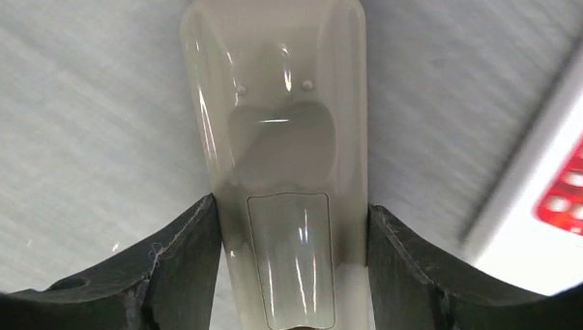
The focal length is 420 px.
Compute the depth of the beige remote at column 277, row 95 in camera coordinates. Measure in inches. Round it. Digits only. 5
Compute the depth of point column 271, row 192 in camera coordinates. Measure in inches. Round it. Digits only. 5
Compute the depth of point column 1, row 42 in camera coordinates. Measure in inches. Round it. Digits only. 5
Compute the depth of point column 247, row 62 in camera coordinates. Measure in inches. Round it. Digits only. 5
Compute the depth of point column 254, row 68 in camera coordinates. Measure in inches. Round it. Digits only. 5
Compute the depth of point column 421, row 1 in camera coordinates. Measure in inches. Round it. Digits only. 5
